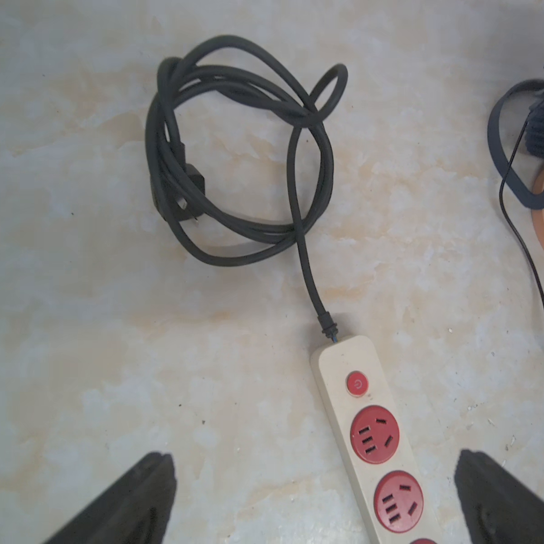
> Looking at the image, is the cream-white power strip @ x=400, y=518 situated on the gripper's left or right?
right
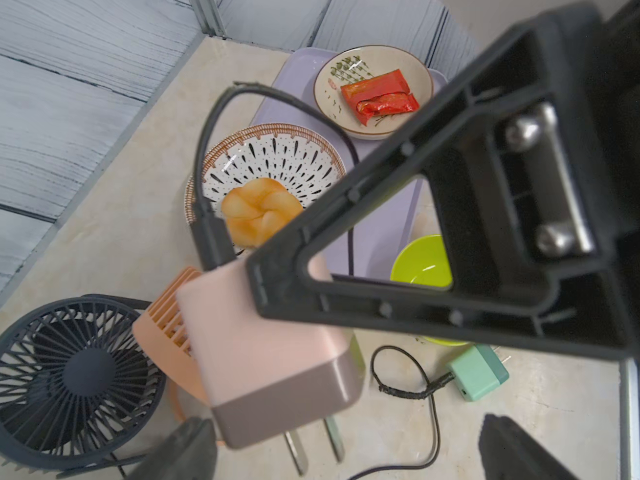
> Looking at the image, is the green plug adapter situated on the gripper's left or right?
right
